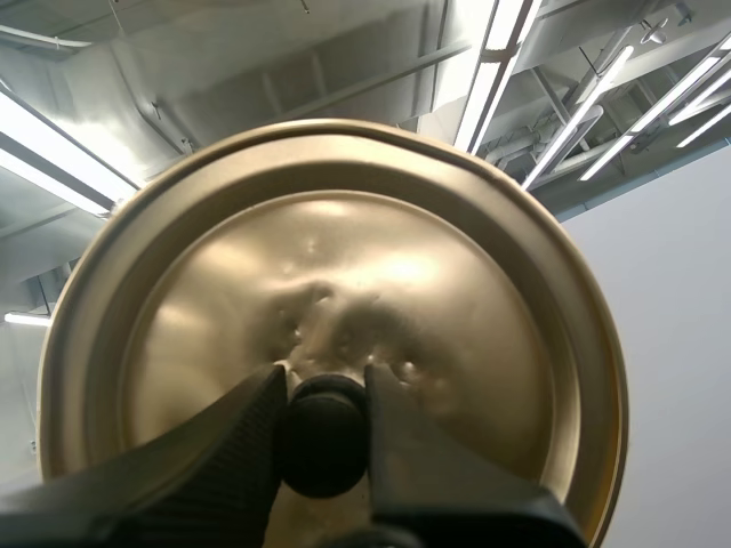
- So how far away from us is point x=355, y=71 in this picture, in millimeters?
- Its depth is about 2221 mm.
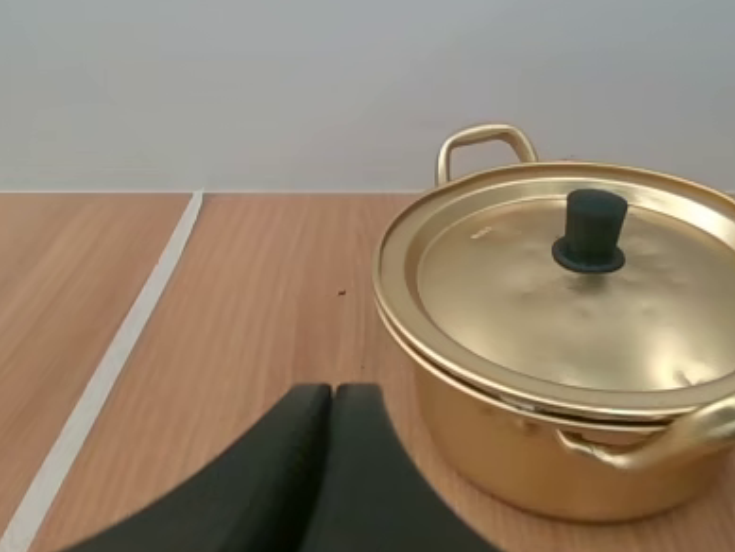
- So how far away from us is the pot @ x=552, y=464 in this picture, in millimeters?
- Its depth is about 246 mm.
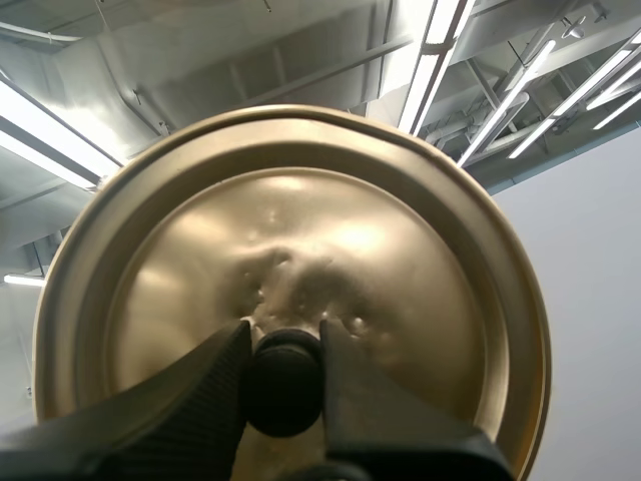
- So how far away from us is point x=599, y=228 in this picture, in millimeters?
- Its depth is about 510 mm.
